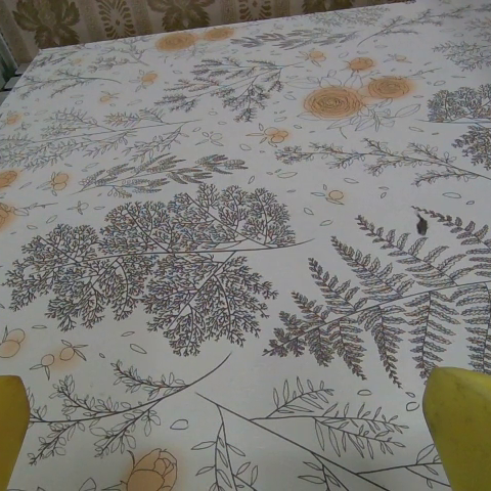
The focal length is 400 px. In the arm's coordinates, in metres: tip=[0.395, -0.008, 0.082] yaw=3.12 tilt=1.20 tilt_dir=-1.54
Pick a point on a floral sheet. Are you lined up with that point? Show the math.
Floral sheet: at (224, 239)
Where the gripper would land if lowered straight down: (248, 465)
Gap right in the image ≈ -0.006 m
Gap up in the image ≈ 0.107 m
Image right, in the arm's axes = (cos(yaw), sin(yaw)) = (cos(3.12), sin(3.12)) = (-1.000, 0.022)
Image up, in the arm's axes = (-sin(yaw), cos(yaw)) = (-0.022, -1.000)
Move = gap right × image right + gap up × image up = -0.006 × (-1.000, 0.022) + 0.107 × (-0.022, -1.000) = (0.004, -0.107) m
Target = tip + move = (0.395, -0.008) + (0.004, -0.107) = (0.399, -0.115) m
Length of the move = √(0.004² + (-0.107)²) = 0.107 m
Lined up (within 0.02 m)? 0.107 ≥ 0.02, so no
